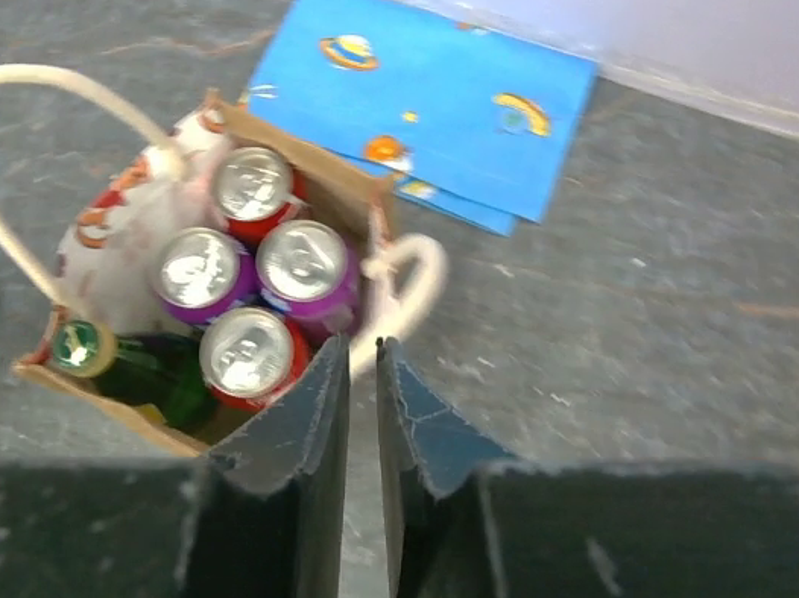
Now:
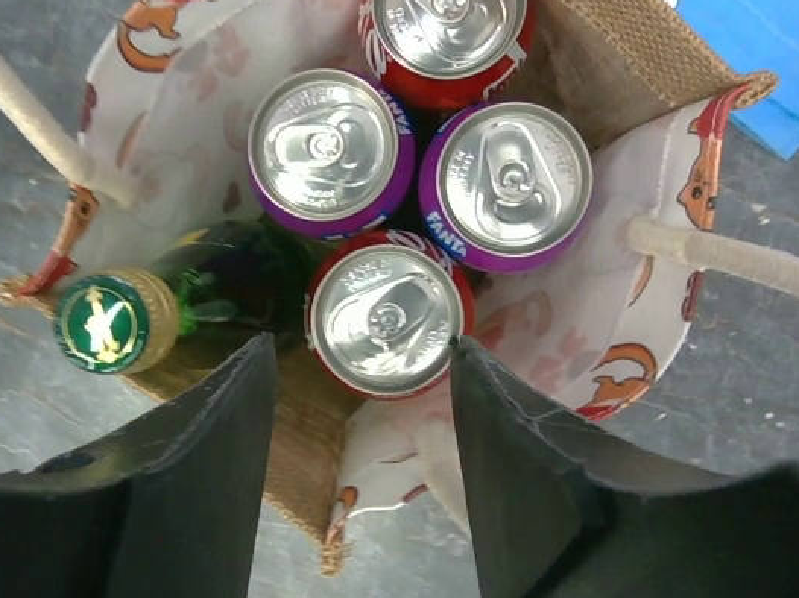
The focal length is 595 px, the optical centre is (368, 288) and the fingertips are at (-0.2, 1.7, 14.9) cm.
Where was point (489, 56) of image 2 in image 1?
[277, 204]
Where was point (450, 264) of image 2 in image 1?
[282, 317]
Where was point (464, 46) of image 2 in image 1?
[263, 202]
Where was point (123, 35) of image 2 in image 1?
[78, 229]
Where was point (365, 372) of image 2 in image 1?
[239, 385]
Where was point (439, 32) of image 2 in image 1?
[249, 198]
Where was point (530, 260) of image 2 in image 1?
[326, 300]
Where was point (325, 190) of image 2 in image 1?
[200, 290]
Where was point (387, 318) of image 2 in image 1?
[246, 350]
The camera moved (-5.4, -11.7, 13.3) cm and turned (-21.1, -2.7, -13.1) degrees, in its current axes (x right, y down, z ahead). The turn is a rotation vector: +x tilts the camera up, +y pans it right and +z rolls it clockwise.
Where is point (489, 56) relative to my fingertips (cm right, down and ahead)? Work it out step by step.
In image 1: (277, 204)
Lens distortion: small
Without the rotation = (277, 204) rotated by (21.1, 2.7, 13.1) degrees = (347, -59)
Parallax in x = 347 - 489 = -142 px
Pixels from centre = 347 - 368 = -21 px
Depth = (focal length * move right - pixels from centre * move ahead) / parallax = (595 * (-5.4) - (-21) * 13.3) / (-142) = (-3213 - (-279.3)) / (-142) = -2933.7 / (-142) = 20.7 cm
Right of the camera = (x - centre x) * depth / focal length = (489 - 368) * 20.7 / 595 = 4.2 cm
Down from the camera = (y - centre y) * depth / focal length = (56 - 288) * 20.7 / 595 = -8.1 cm
Offset = (right, down, depth) - fingertips = (4.2, -8.1, 20.7) - (-0.2, 1.7, 14.9) = (4.4, -9.8, 5.8) cm
Between the fingers? no
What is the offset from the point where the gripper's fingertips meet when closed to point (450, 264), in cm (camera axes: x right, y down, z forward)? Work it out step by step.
In image 1: (282, 317)
Lens distortion: small
Without the rotation = (282, 317) rotated by (21.1, 2.7, 13.1) degrees = (328, 75)
Parallax in y = 75 - 264 = -189 px
Pixels from centre = 75 - 288 = -213 px
Depth = (focal length * move down - pixels from centre * move ahead) / parallax = (595 * (-11.7) - (-213) * 13.3) / (-189) = (-6961.5 - (-2832.9)) / (-189) = -4128.6 / (-189) = 21.8 cm
Right of the camera = (x - centre x) * depth / focal length = (450 - 368) * 21.8 / 595 = 3.0 cm
Down from the camera = (y - centre y) * depth / focal length = (264 - 288) * 21.8 / 595 = -0.9 cm
Offset = (right, down, depth) - fingertips = (3.0, -0.9, 21.8) - (-0.2, 1.7, 14.9) = (3.2, -2.6, 6.9) cm
Between the fingers? no
